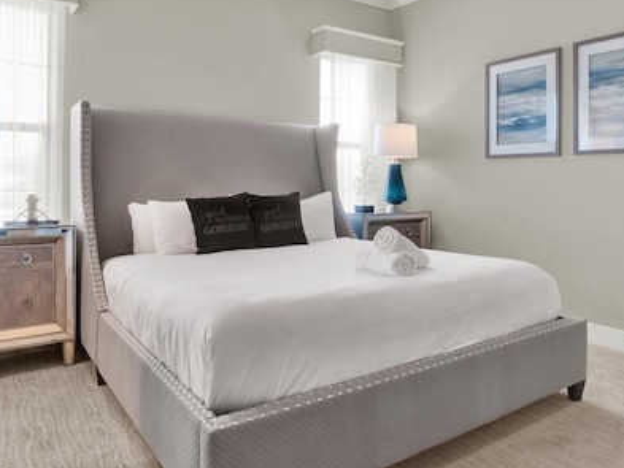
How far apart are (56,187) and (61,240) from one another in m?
0.56

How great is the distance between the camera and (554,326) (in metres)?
2.57

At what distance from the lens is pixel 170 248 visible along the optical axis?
320cm

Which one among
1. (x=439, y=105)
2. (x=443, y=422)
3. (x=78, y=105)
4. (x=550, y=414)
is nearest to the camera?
(x=443, y=422)

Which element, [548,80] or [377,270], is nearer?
[377,270]

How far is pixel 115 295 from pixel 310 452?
4.58 ft

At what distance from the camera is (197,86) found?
157 inches

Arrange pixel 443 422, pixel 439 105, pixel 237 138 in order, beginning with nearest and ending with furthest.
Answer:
pixel 443 422 < pixel 237 138 < pixel 439 105

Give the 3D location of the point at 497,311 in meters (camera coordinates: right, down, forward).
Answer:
(0.82, 0.33, 2.40)

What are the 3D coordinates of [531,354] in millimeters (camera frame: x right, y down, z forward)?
(979, 530, 2449)

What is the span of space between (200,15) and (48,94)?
4.14 feet

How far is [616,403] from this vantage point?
2710 millimetres

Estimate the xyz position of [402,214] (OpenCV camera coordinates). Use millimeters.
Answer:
(751, -169, 4436)

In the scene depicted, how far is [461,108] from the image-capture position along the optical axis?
444 cm

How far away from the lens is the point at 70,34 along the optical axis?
11.3 feet

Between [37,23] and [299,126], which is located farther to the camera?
[299,126]

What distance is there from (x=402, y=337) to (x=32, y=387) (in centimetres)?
205

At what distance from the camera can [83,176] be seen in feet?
10.5

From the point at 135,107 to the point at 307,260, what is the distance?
186 centimetres

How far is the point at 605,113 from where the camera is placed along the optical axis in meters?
3.42

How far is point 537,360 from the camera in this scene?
8.14 ft

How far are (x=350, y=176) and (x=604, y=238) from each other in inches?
86.3

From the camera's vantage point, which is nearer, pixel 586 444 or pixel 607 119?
pixel 586 444
